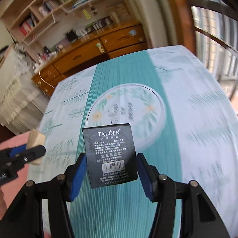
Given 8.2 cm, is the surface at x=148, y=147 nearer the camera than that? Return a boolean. false
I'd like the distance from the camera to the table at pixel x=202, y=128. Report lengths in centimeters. 17.8 cm
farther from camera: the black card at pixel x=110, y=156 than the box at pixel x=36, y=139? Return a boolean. false
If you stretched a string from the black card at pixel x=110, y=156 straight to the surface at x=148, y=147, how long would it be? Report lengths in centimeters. 11.7 cm
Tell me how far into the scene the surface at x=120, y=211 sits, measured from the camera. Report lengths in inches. 5.9 in
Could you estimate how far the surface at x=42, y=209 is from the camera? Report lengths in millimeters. 180 mm
